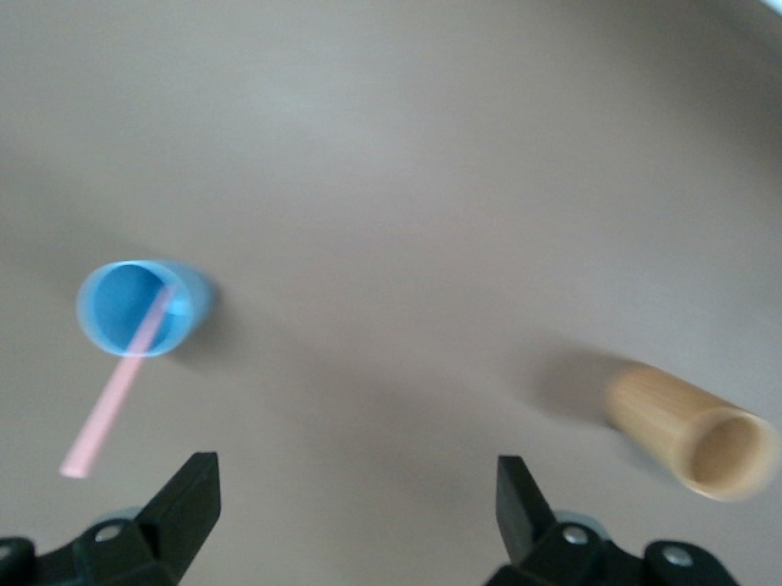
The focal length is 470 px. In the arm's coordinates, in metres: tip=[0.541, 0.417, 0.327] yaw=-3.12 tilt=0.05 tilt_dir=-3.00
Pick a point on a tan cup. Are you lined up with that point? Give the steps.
Tan cup: at (717, 446)
Going straight down, the gripper lands at: (365, 317)
Gap right in the picture ≈ 0.328 m
Gap up in the picture ≈ -0.116 m
Picture right, in the arm's axes = (cos(yaw), sin(yaw)) = (cos(-3.12), sin(-3.12)) = (-1.000, -0.022)
Picture up, in the arm's axes = (-sin(yaw), cos(yaw)) = (0.022, -1.000)
Move = gap right × picture right + gap up × picture up = 0.328 × (-1.000, -0.022) + (-0.116) × (0.022, -1.000) = (-0.331, 0.109) m
New position = tip + move = (0.541, 0.417) + (-0.331, 0.109) = (0.210, 0.526) m
Distance to move = √((-0.331)² + 0.109²) = 0.348 m
Lined up (within 0.02 m)? 0.348 ≥ 0.02, so no
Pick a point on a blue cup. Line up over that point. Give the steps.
Blue cup: at (115, 298)
Going straight down, the gripper lands at: (365, 317)
Gap right in the picture ≈ -0.219 m
Gap up in the picture ≈ 0.032 m
Picture right, in the arm's axes = (cos(yaw), sin(yaw)) = (cos(-3.12), sin(-3.12)) = (-1.000, -0.022)
Picture up, in the arm's axes = (-sin(yaw), cos(yaw)) = (0.022, -1.000)
Move = gap right × picture right + gap up × picture up = -0.219 × (-1.000, -0.022) + 0.032 × (0.022, -1.000) = (0.220, -0.027) m
New position = tip + move = (0.541, 0.417) + (0.220, -0.027) = (0.761, 0.390) m
Distance to move = √(0.220² + (-0.027)²) = 0.222 m
Lined up before moving (within 0.02 m)? 0.222 ≥ 0.02, so no
